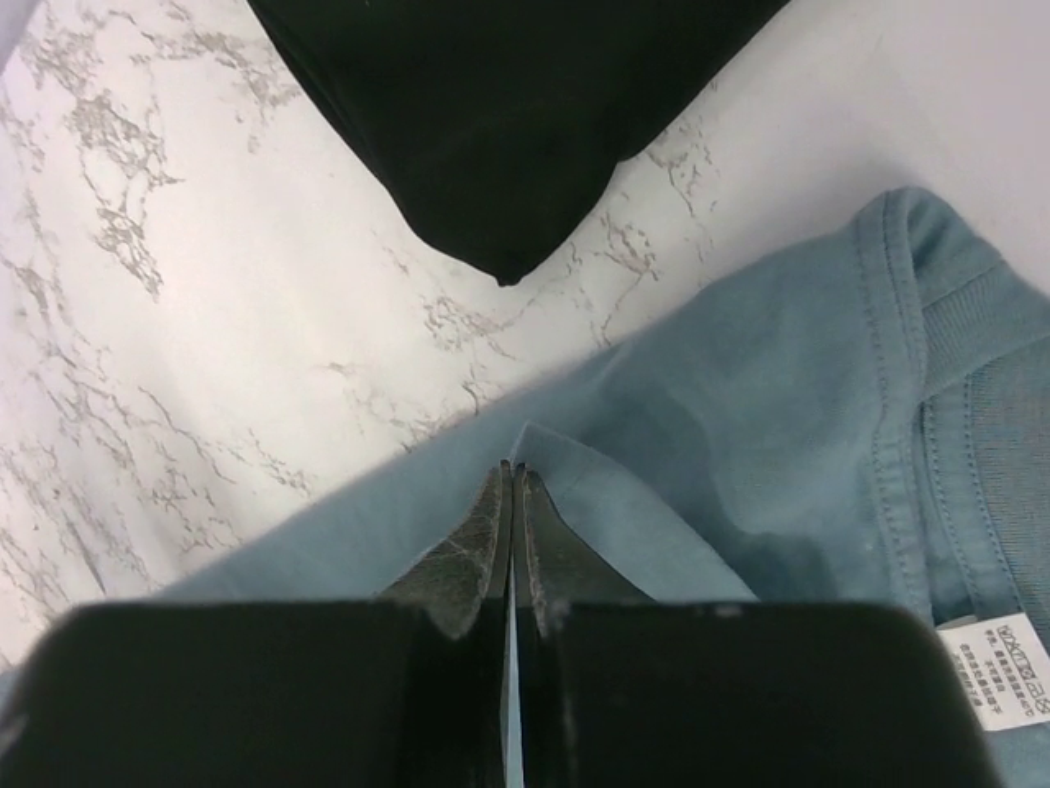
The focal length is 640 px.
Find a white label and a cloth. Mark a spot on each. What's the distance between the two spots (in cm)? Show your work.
White label: pixel (1001, 657), depth ≈ 15.4 cm
Cloth: pixel (494, 114), depth ≈ 17.7 cm
Offset in the image plane ≈ 18.8 cm
Depth offset = 17.7 - 15.4 = 2.3 cm
Distance = √(offset in the image plane² + depth offset²) = √(18.8² + 2.3²) = 18.9 cm
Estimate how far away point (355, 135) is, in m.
0.200
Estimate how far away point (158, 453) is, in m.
0.305
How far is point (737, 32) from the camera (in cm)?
15.6
